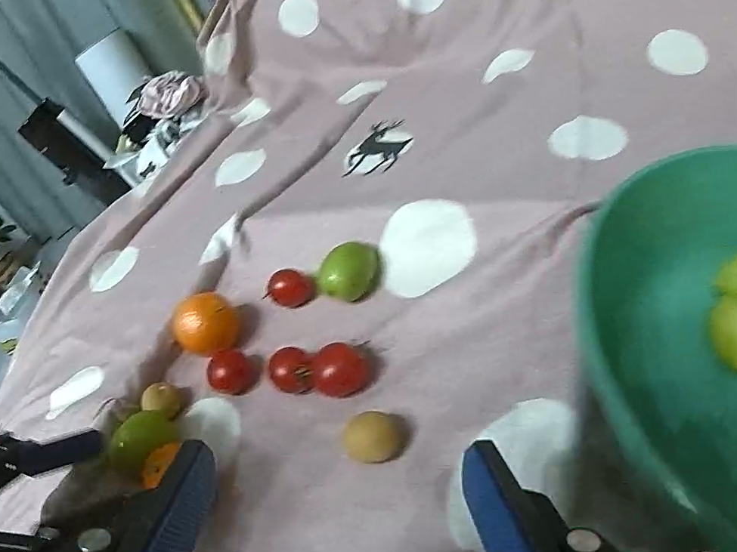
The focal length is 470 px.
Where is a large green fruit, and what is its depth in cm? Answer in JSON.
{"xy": [347, 275], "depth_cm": 29.5}
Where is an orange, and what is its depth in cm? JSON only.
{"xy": [204, 325], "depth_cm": 30.3}
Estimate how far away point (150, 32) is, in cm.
104.8
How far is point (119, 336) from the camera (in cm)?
40.4
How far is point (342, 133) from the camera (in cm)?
48.1
